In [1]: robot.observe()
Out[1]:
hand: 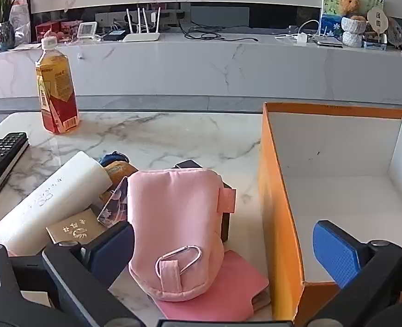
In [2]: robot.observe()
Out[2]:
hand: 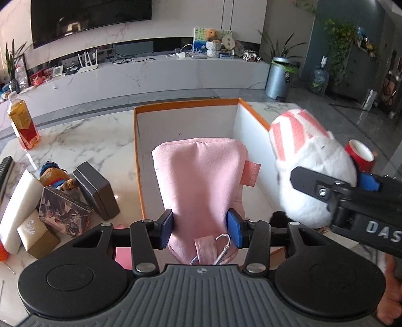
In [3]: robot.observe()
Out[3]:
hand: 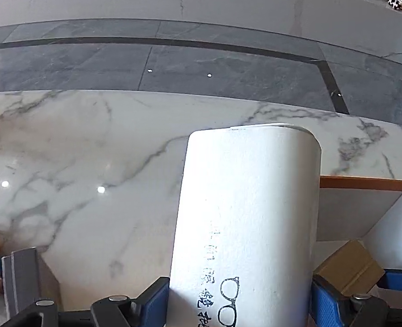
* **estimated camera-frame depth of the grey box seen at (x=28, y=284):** 22 cm
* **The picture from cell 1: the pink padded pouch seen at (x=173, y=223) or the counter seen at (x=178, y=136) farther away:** the counter
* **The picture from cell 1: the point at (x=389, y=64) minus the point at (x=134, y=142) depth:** 105 cm
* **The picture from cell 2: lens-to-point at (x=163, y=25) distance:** 132 cm
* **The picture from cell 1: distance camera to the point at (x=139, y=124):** 64 cm
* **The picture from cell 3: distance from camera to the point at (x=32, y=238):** 32 cm
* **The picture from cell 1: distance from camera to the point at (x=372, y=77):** 169 cm
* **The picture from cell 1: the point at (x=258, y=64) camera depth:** 171 cm
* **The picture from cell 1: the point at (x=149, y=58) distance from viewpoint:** 174 cm
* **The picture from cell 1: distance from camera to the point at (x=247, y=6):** 182 cm
